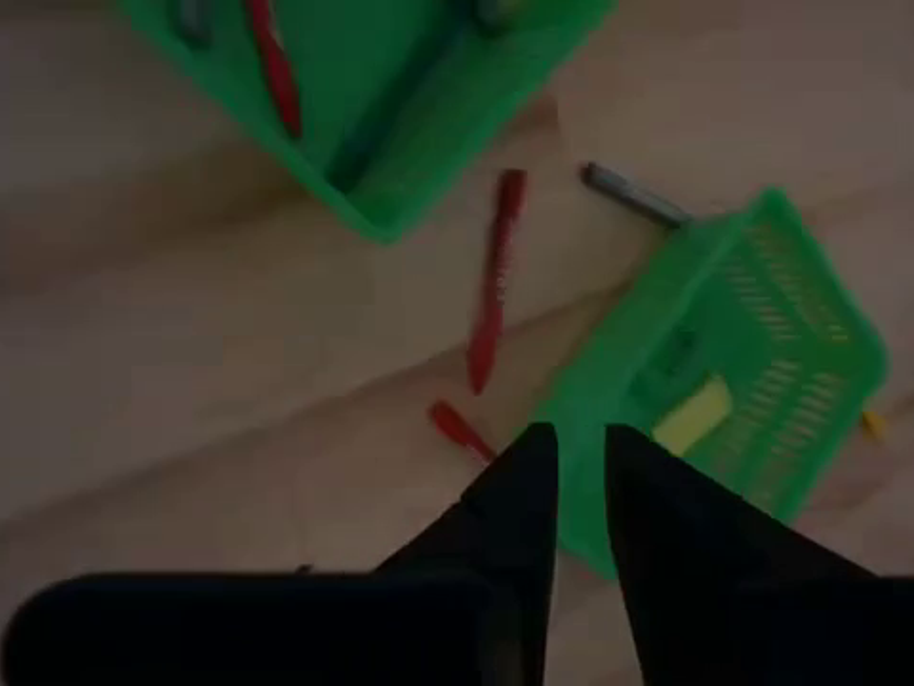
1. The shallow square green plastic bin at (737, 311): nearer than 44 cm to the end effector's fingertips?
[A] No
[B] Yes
[B] Yes
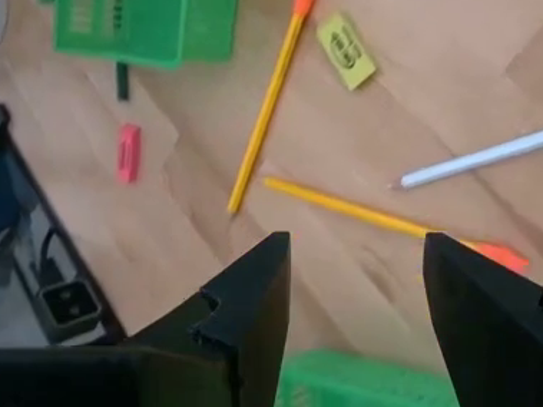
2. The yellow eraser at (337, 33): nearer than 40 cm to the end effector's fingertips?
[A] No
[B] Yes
[B] Yes
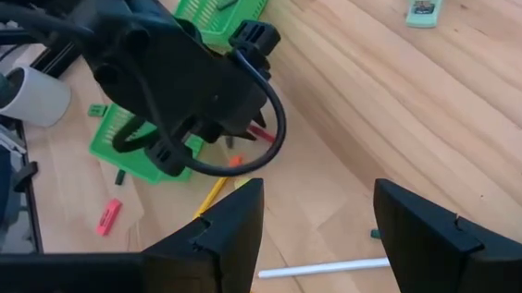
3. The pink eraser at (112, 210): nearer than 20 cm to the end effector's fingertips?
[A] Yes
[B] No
[B] No
